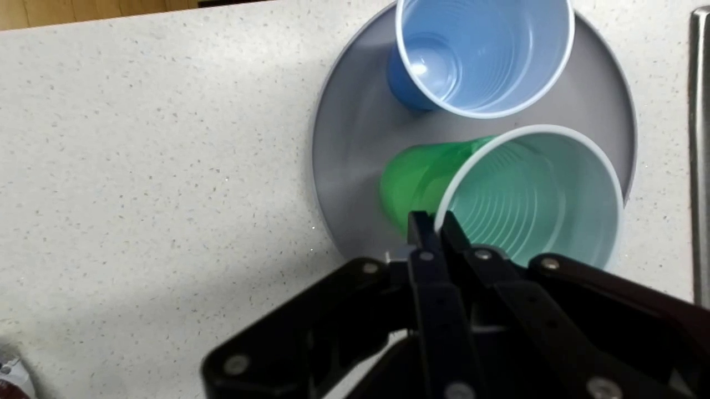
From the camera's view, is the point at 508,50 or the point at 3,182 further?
the point at 3,182

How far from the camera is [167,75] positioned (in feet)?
0.992

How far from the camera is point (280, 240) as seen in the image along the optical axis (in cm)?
32.6

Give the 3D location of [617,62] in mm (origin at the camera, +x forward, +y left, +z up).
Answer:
(317, -202, 103)

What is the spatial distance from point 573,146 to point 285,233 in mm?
220

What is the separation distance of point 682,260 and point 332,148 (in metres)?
0.331

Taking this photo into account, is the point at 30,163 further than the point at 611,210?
Yes

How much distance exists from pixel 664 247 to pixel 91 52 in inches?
19.56

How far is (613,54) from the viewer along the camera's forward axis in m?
0.315

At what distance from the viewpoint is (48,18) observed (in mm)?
1057

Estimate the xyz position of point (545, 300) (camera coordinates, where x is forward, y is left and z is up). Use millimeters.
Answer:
(94, -44, -25)

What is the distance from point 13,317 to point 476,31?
40.7cm

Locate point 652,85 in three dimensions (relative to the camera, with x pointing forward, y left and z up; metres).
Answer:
(0.343, -0.248, 0.093)

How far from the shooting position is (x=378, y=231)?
32.9 cm

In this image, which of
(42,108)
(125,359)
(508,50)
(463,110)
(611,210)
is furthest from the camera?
(125,359)

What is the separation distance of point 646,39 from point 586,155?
0.798 ft

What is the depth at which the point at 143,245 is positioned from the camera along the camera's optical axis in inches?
12.43

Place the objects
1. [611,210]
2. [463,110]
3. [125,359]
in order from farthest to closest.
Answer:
[125,359], [463,110], [611,210]

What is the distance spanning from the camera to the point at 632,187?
1.156 feet

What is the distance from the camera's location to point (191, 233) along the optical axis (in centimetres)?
31.8

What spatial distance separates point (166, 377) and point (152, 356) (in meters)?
0.021

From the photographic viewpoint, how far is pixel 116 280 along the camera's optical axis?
0.317m

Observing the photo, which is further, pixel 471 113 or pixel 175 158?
pixel 175 158
